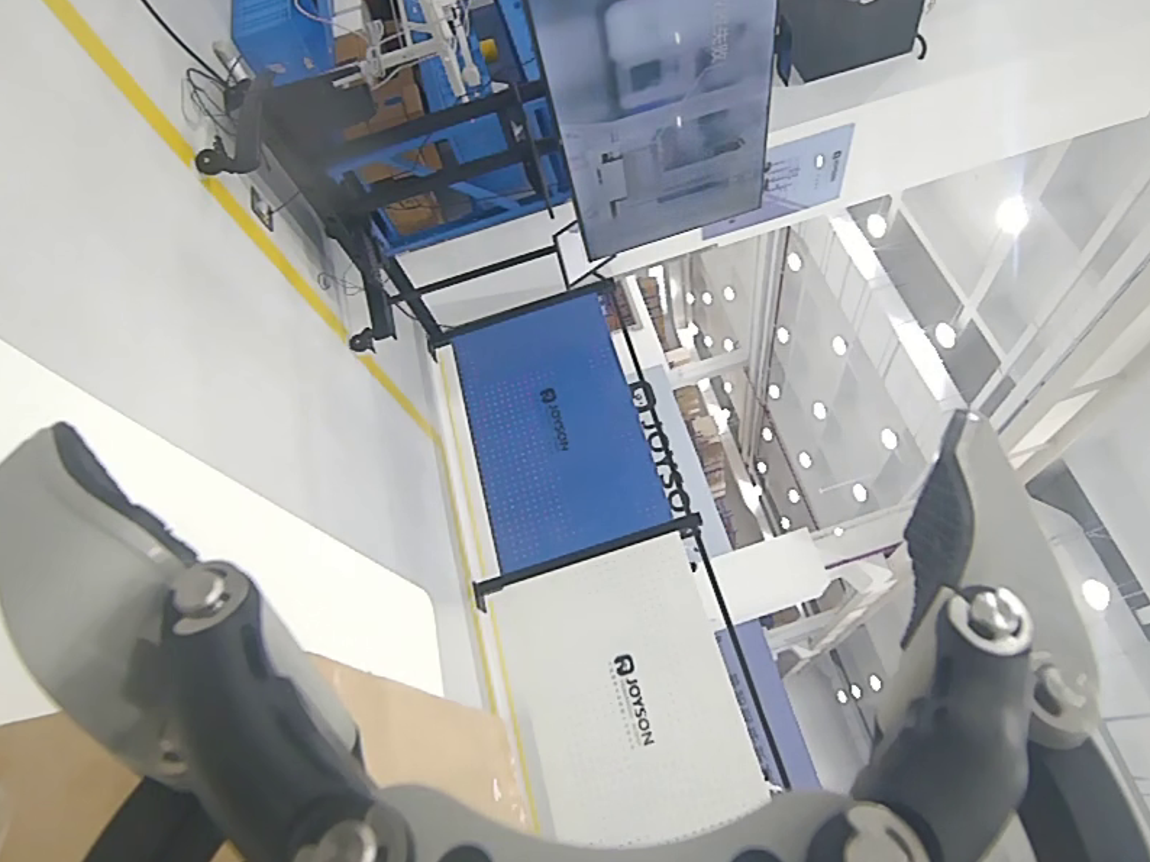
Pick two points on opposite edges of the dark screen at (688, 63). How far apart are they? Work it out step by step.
Physical size ~ 80.2 cm
Edges: (550, 99), (774, 41)
Size in the image = sqrt((774 - 550)**2 + (99 - 41)**2) = 231 px
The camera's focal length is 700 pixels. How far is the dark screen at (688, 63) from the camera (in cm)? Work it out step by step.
Depth = focal length * physical size / size in the image = 700 * 80.2 / 231 = 243.0 cm
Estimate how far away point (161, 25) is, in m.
2.013
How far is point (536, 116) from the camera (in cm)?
256.7
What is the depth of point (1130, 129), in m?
4.341
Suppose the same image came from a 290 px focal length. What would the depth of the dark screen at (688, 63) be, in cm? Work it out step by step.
Depth = focal length * physical size / size in the image = 290 * 80.2 / 231 = 100.7 cm
